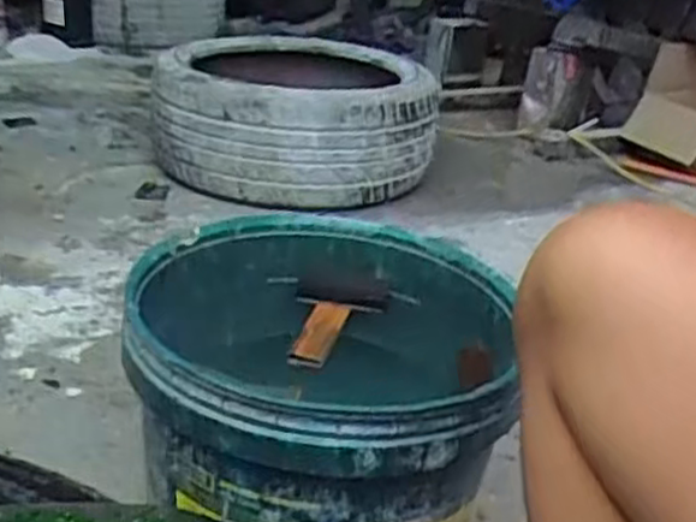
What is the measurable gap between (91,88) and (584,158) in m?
1.36

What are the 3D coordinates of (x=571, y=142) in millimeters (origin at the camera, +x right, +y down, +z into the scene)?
(548, -290, 2162)

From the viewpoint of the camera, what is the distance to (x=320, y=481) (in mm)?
558

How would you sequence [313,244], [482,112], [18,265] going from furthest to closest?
[482,112]
[18,265]
[313,244]

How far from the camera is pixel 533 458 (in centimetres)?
47.7

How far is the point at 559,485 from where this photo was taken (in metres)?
0.46

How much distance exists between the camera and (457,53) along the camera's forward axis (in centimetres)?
258.6

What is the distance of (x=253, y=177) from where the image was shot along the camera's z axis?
5.509 ft

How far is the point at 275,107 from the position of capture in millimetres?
1638

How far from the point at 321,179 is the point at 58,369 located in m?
0.71

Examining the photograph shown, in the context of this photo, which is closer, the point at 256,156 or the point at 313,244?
the point at 313,244

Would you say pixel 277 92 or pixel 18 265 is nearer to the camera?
pixel 18 265

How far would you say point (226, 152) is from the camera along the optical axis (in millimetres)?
1675

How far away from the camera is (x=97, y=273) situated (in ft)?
4.55

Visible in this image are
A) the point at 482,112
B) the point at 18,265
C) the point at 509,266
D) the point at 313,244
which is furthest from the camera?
the point at 482,112

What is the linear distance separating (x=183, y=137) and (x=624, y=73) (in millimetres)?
1410

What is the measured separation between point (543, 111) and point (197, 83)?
968 millimetres

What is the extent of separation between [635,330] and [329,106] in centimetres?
126.3

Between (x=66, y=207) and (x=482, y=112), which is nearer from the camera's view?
(x=66, y=207)

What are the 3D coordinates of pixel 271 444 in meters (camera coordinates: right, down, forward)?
(-0.048, 0.115, 0.543)

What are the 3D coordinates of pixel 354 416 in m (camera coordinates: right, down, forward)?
(0.004, 0.096, 0.537)

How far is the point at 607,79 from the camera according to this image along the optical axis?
8.028 feet

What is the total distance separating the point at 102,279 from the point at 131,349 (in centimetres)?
80.5
